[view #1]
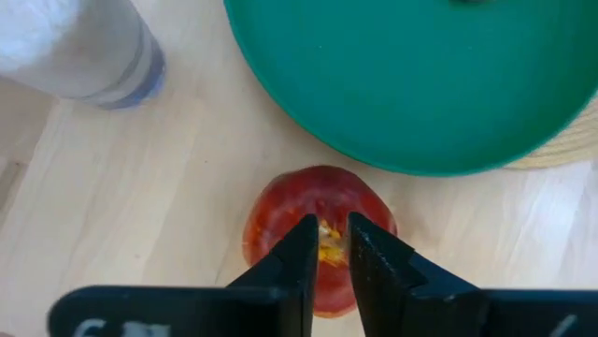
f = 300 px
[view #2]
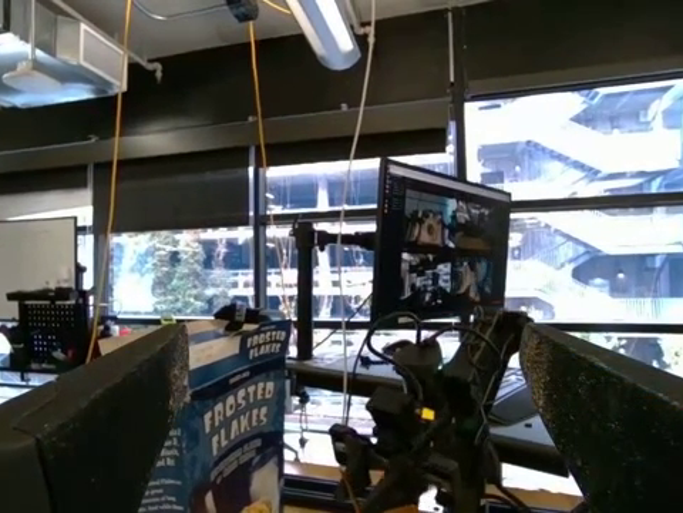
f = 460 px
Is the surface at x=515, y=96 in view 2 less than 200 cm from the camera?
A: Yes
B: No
B
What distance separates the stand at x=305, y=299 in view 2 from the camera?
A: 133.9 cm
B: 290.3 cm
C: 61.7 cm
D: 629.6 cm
A
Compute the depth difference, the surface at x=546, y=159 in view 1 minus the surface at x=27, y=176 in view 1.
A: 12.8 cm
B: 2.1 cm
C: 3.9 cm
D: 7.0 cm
C
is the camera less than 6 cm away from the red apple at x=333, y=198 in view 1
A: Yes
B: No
B
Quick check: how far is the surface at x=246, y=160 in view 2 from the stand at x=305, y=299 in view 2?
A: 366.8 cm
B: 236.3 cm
B
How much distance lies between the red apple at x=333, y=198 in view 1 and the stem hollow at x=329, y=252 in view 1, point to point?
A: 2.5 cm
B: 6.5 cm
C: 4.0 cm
A
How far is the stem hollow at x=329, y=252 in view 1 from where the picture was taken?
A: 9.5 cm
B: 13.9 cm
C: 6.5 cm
B
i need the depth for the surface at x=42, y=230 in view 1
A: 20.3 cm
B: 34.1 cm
A
